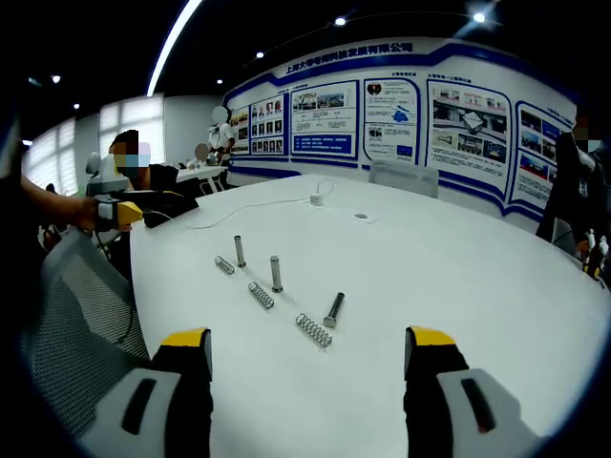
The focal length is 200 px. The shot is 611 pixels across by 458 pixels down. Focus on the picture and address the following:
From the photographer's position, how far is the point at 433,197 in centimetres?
99.8

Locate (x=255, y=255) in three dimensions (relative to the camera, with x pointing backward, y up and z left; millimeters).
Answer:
(-388, -39, 106)

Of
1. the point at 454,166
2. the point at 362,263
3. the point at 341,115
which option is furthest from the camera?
the point at 341,115

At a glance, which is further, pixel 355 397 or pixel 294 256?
pixel 294 256

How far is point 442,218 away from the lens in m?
0.615

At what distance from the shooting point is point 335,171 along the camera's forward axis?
2600mm

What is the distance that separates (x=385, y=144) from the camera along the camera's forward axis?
6.579 feet

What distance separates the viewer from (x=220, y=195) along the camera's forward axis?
845mm

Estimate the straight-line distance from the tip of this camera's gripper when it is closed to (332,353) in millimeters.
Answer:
102

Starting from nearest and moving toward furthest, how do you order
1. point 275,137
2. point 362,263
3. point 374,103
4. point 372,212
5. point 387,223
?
point 362,263 < point 387,223 < point 372,212 < point 374,103 < point 275,137

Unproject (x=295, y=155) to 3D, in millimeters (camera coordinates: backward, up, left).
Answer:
(-2957, 1263, 212)

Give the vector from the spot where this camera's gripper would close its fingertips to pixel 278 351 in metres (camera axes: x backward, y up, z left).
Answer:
(-0.072, -0.069, 0.039)

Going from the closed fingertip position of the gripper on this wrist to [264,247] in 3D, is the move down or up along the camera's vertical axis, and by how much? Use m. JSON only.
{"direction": "up", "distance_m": 0.037}

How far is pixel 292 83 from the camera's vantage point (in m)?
2.466

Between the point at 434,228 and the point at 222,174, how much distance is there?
268.8cm

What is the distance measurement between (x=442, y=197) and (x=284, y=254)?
206.7 centimetres

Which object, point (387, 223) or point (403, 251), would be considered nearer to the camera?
point (403, 251)

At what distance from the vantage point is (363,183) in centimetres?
110.8

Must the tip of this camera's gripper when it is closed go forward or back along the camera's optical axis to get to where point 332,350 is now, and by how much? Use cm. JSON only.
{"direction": "forward", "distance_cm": 7.5}

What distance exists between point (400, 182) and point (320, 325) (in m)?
1.067

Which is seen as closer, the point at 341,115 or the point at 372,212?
the point at 372,212

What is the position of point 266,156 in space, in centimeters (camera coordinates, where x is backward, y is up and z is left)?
(-343.2, 144.8, 77.4)

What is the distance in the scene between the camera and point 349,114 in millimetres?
2133

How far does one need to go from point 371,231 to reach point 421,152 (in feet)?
6.064

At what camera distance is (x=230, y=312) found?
248mm

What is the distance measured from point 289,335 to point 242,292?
110 mm

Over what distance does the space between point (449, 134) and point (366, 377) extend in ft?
7.278
